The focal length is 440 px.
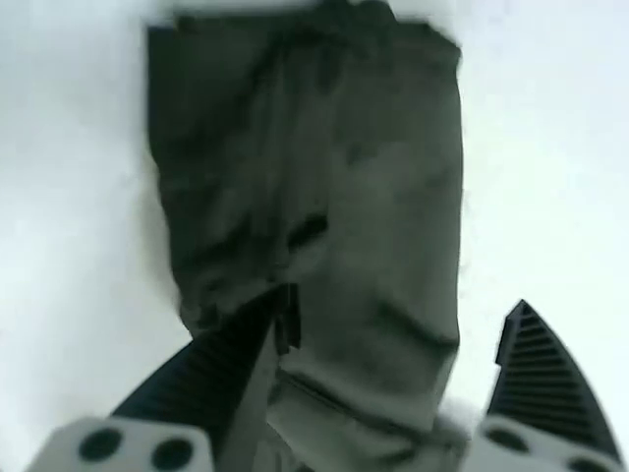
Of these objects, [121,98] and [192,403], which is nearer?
[192,403]

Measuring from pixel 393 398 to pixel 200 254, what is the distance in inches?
5.07

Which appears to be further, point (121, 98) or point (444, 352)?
point (444, 352)

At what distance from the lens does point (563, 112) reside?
0.225m

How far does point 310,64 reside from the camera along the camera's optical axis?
20.5 cm

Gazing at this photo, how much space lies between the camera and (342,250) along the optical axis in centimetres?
22.1

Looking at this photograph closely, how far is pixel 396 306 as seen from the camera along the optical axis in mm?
231

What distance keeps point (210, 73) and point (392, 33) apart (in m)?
0.086

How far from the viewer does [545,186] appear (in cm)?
23.4

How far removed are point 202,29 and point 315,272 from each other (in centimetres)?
12.4

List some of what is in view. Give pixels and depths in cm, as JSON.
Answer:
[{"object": "dark shirt", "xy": [324, 177], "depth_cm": 21.7}]

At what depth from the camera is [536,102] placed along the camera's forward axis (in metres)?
0.223

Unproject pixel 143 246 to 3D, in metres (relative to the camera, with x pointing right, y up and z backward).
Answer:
(-0.090, -0.005, -0.220)

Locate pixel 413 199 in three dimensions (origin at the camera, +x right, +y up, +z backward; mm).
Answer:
(45, 19, -223)

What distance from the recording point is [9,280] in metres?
0.218

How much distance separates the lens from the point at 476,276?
242 mm

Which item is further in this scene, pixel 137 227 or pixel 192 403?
pixel 137 227

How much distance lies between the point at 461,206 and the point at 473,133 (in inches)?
1.47
